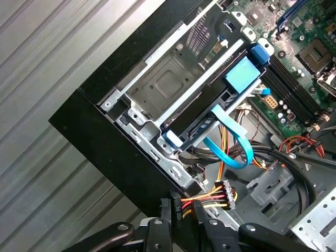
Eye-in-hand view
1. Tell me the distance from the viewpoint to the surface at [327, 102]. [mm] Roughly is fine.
329 mm
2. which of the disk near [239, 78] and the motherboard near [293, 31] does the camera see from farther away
the motherboard
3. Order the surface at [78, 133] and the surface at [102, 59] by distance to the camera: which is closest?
the surface at [78, 133]
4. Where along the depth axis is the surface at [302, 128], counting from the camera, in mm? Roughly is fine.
331 mm
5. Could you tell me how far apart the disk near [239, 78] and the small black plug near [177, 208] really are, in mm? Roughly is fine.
121 mm
